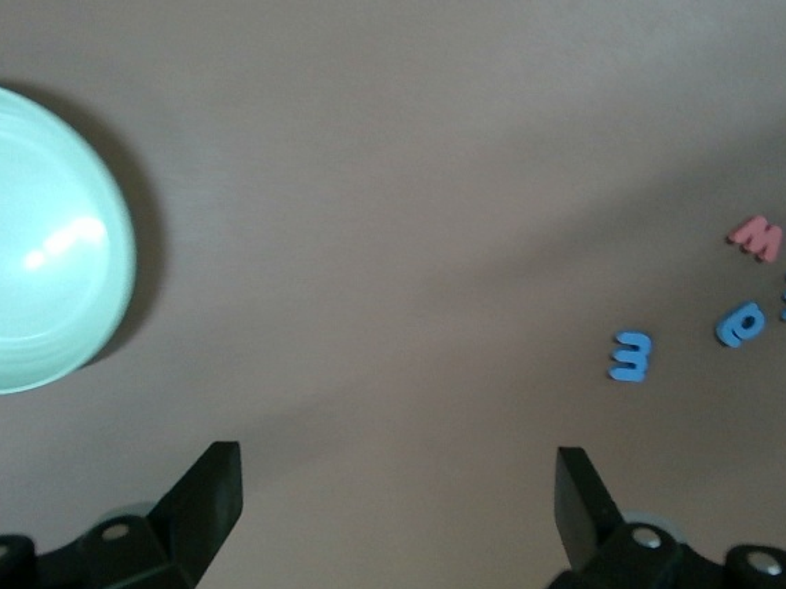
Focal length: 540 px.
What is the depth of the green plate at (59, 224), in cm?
34.5
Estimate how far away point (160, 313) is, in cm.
36.9
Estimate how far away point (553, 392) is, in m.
0.400
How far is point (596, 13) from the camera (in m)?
0.351
